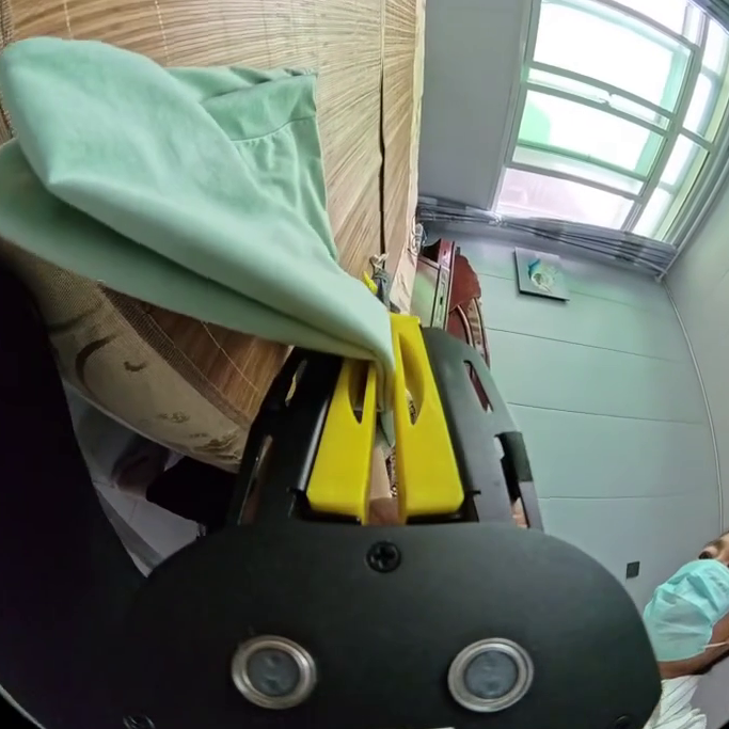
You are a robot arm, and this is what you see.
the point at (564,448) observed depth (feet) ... 6
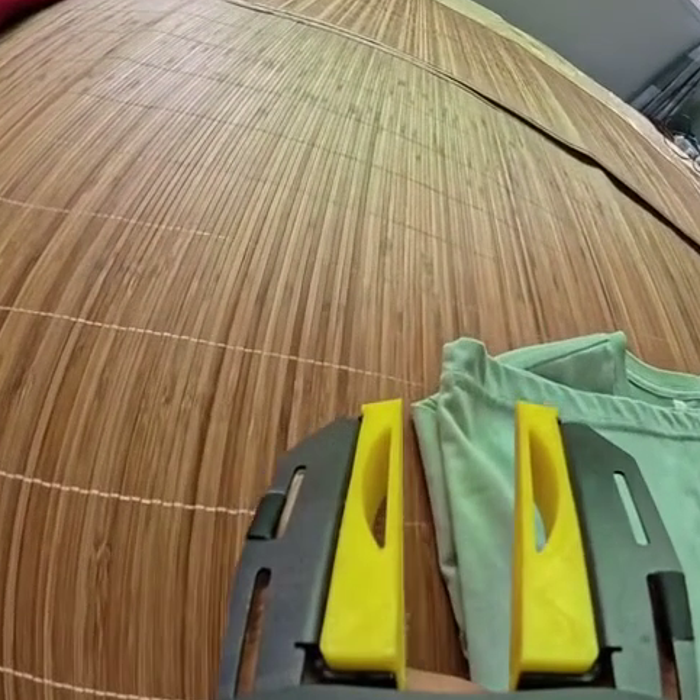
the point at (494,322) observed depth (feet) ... 1
